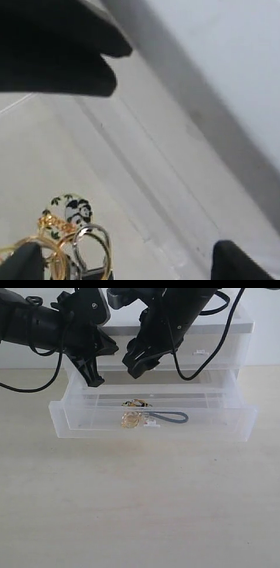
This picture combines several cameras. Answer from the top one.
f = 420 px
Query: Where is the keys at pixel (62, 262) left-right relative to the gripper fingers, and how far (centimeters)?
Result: left 3.3 cm
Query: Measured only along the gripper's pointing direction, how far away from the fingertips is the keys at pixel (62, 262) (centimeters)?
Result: about 7.1 cm
